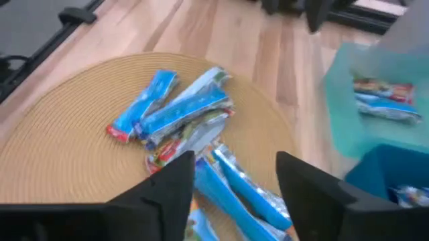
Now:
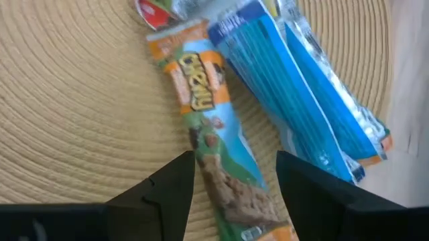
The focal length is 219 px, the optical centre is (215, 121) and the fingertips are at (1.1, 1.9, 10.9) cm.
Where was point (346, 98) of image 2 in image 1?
[260, 192]
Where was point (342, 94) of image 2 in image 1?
[257, 191]
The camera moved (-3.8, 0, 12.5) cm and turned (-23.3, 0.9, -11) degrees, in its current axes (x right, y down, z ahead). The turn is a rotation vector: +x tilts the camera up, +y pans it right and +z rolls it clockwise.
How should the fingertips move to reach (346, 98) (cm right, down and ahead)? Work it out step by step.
In image 1: (260, 192)
Lens distortion: small
Corrected for the turn = (260, 192) rotated by (23.3, -0.9, 11) degrees = (249, 108)
Disparity in x = 249 - 346 = -97 px
Pixels from centre = 249 - 215 = 34 px
Depth = (focal length * move right - pixels from centre * move ahead) / disparity = (219 * (-3.8) - 34 * 12.5) / (-97) = (-832.2 - 425) / (-97) = -1257.2 / (-97) = 13.0 cm
Right of the camera = (x - centre x) * depth / focal length = (346 - 215) * 13.0 / 219 = 7.8 cm
Down from the camera = (y - centre y) * depth / focal length = (98 - 121) * 13.0 / 219 = -1.4 cm
From the fingertips = (right, down, depth) - fingertips = (7.8, -1.4, 13.0) - (1.1, 1.9, 10.9) = (6.7, -3.3, 2.1) cm
Between the fingers? no
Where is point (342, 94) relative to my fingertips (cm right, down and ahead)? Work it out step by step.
In image 1: (257, 191)
Lens distortion: small
Corrected for the turn = (257, 191) rotated by (23.3, -0.9, 11) degrees = (246, 106)
Disparity in x = 246 - 342 = -96 px
Pixels from centre = 246 - 215 = 31 px
Depth = (focal length * move right - pixels from centre * move ahead) / disparity = (219 * (-3.8) - 31 * 12.5) / (-96) = (-832.2 - 387.5) / (-96) = -1219.7 / (-96) = 12.7 cm
Right of the camera = (x - centre x) * depth / focal length = (342 - 215) * 12.7 / 219 = 7.4 cm
Down from the camera = (y - centre y) * depth / focal length = (94 - 121) * 12.7 / 219 = -1.6 cm
From the fingertips = (right, down, depth) - fingertips = (7.4, -1.6, 12.7) - (1.1, 1.9, 10.9) = (6.3, -3.5, 1.8) cm
Between the fingers? no
